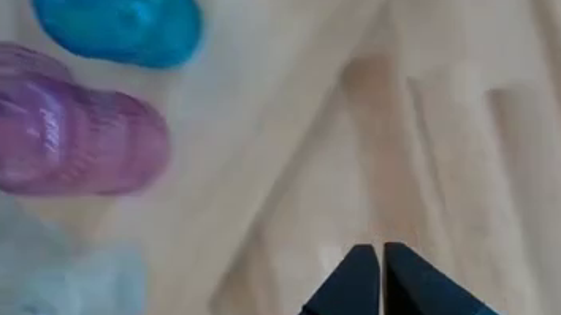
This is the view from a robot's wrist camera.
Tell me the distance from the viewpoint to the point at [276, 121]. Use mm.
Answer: Roughly 321 mm from the viewpoint.
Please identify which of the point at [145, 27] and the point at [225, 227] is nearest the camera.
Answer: The point at [145, 27] is the nearer one.
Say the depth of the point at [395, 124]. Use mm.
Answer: Depth: 347 mm.
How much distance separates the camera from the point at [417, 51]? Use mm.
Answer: Somewhere near 345 mm.
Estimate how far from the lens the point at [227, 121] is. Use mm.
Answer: Maybe 328 mm.
